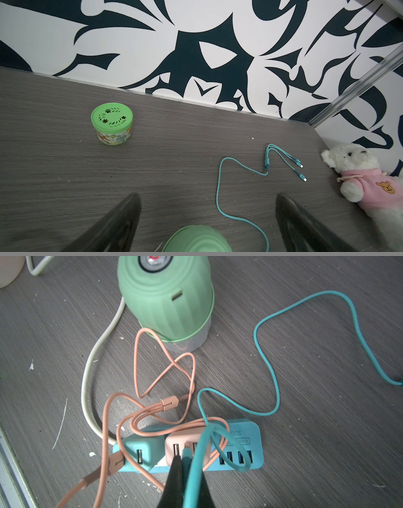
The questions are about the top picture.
Determine the axial distance between the fingertips and the dome at 196,240.
-> 1.7 cm
Determine the axial distance between the fingertips and the green jar at 112,122.
Options: 17.4 cm | 10.4 cm | 28.9 cm
-> 17.4 cm
Relative to the hand, does the green jar at 112,122 fall on the left or right?
Options: right | left
-> left
Does the direction the gripper faces take it within 4 cm of the dome at 196,240?
Options: Yes | No
-> No
